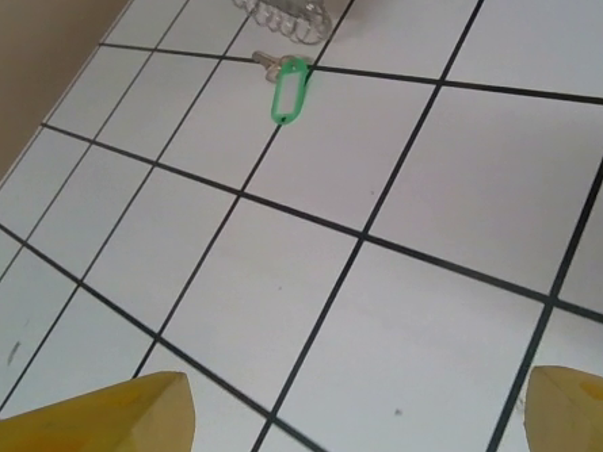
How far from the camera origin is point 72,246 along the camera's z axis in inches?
16.56

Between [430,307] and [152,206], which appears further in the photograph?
[152,206]

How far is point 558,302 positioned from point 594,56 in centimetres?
12.8

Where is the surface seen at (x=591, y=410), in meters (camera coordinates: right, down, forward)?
(0.040, 0.025, 0.071)

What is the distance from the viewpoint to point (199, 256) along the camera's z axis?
13.40 inches

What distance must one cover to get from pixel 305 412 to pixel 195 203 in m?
0.166

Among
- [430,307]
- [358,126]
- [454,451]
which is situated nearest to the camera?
[454,451]

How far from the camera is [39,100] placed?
0.573 meters

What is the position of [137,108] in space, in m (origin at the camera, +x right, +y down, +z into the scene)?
(-0.138, -0.099, 0.459)

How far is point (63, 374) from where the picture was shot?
0.361m

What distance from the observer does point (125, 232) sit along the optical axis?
392 mm

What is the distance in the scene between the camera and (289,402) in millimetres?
262

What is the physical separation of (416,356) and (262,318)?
91mm

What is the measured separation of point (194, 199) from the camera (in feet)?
1.206

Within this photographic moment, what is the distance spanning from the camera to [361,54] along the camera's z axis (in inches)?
13.46

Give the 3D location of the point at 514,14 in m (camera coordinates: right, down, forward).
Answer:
(0.121, -0.120, 0.289)

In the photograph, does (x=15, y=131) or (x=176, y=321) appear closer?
(x=176, y=321)

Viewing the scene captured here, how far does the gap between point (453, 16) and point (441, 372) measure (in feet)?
0.691

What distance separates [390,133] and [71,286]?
0.255 metres

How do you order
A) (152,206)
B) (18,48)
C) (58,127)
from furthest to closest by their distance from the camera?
1. (18,48)
2. (58,127)
3. (152,206)

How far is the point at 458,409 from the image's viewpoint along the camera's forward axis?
0.218m

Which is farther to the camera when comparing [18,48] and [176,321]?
[18,48]

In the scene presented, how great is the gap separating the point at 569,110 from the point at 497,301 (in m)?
0.101
